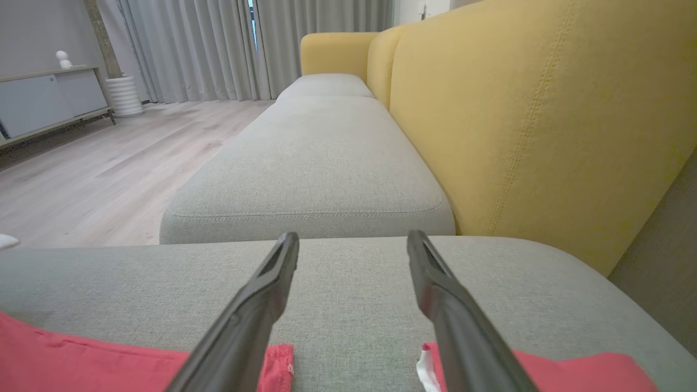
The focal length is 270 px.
Input: Give the range difference of the spot at pixel (129, 22) relative to the spot at pixel (75, 149). A rough figure will do. Use a full sentence.
Output: Behind the spot at pixel (75, 149), at a greater camera distance, sits the spot at pixel (129, 22), by 1.0 metres.
Input: Which is at a greater distance from the camera, the spot at pixel (111, 328) or the spot at pixel (57, 36)? Use a full sentence.
Output: Checking the spot at pixel (111, 328) against the spot at pixel (57, 36), the farther from the camera turns out to be the spot at pixel (57, 36).
Input: Estimate how far from the lens the spot at pixel (258, 82) is. A rough figure will do. Use a full sentence.
Output: The distance between the lens and the spot at pixel (258, 82) is 3.2 metres.
Input: What is the Euclidean distance between the spot at pixel (258, 82) and the spot at pixel (76, 13)? A rough figure will do. Use a full sentence.
Output: Taking depth into account, the spot at pixel (258, 82) and the spot at pixel (76, 13) are 1.7 metres apart.
Input: how far away is the spot at pixel (76, 13) from the camera in this shot
A rough figure will do. Use a full sentence.
Output: Relative to the camera, the spot at pixel (76, 13) sits at a depth of 2.2 metres.
Input: Give me the direct distance from the spot at pixel (129, 22) to the spot at pixel (205, 68). A rough figure will do. Use a full sentence.
Output: Going straight from the spot at pixel (129, 22) to the spot at pixel (205, 68) covers 0.9 metres.
Input: The spot at pixel (205, 68) is how far from the camera? A rough figure will do. Use a full sentence.
Output: The spot at pixel (205, 68) is at a depth of 3.1 metres.
